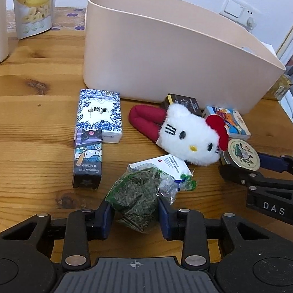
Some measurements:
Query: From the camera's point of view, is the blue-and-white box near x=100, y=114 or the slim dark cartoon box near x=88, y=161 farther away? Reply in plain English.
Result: Comparing the blue-and-white box near x=100, y=114 and the slim dark cartoon box near x=88, y=161, the more distant object is the blue-and-white box.
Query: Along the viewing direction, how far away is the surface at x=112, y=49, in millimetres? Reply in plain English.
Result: From the lens, the surface at x=112, y=49 is about 185 mm away.
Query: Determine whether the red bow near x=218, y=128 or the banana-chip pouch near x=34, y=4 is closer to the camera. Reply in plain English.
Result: Out of the red bow near x=218, y=128 and the banana-chip pouch near x=34, y=4, closest to the camera is the red bow.
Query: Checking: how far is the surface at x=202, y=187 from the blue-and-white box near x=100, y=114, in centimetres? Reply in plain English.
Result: From the surface at x=202, y=187 to the blue-and-white box near x=100, y=114 it is 13.4 cm.
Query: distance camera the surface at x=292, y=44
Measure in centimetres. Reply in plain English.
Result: Seen from the camera, the surface at x=292, y=44 lies at a depth of 65.7 cm.
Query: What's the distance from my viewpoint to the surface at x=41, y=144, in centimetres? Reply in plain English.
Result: The surface at x=41, y=144 appears at a camera distance of 18.7 cm.
